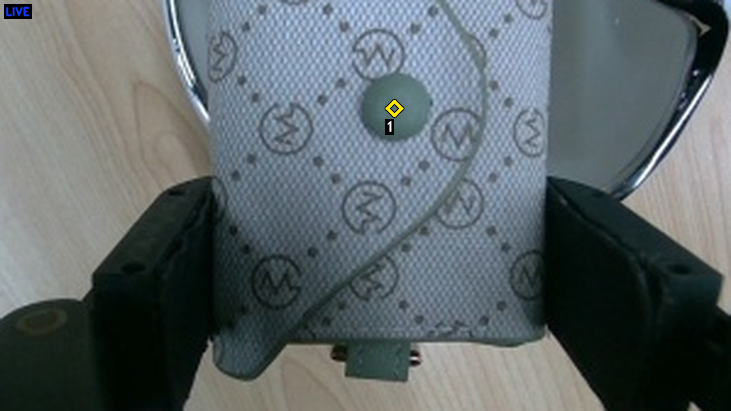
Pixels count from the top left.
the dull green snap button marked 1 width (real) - 0.4 inches
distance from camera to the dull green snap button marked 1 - 3.3 inches
